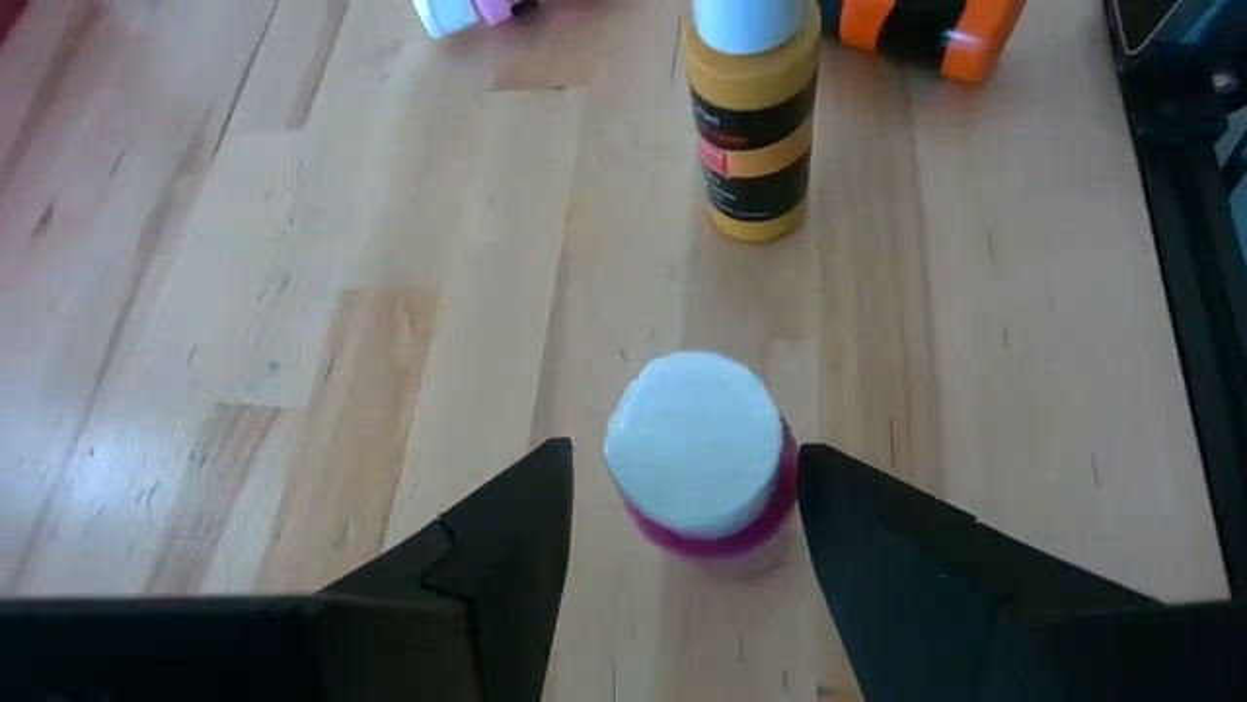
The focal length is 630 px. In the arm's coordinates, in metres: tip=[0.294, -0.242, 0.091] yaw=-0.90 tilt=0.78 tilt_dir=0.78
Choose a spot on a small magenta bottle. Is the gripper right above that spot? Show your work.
Small magenta bottle: pixel (700, 468)
Spot straight below the gripper: (687, 466)
Offset right in the image ≈ 0.003 m
Offset up in the image ≈ -0.005 m
Image right, in the arm's axes = (cos(yaw), sin(yaw)) = (cos(-0.90), sin(-0.90)) = (0.622, -0.783)
Image up, in the arm's axes = (-sin(yaw), cos(yaw)) = (0.783, 0.622)
Move = offset right × image right + offset up × image up = 0.003 × (0.622, -0.783) + (-0.005) × (0.783, 0.622) = (-0.002, -0.005) m
Goal = tip + move = (0.294, -0.242) + (-0.002, -0.005) = (0.292, -0.247) m
Length of the move = √((-0.002)² + (-0.005)²) = 0.005 m
Lined up (within 0.02 m)? 0.005 < 0.02, so yes
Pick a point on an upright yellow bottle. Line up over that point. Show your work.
Upright yellow bottle: pixel (751, 121)
Spot straight below the gripper: (687, 466)
Offset right in the image ≈ 0.020 m
Offset up in the image ≈ 0.094 m
Image right, in the arm's axes = (cos(yaw), sin(yaw)) = (cos(-0.90), sin(-0.90)) = (0.622, -0.783)
Image up, in the arm's axes = (-sin(yaw), cos(yaw)) = (0.783, 0.622)
Move = offset right × image right + offset up × image up = 0.020 × (0.622, -0.783) + 0.094 × (0.783, 0.622) = (0.086, 0.043) m
Goal = tip + move = (0.294, -0.242) + (0.086, 0.043) = (0.380, -0.199) m
Length of the move = √(0.086² + 0.043²) = 0.096 m
Lined up to begin with (within 0.02 m)? 0.096 ≥ 0.02, so no
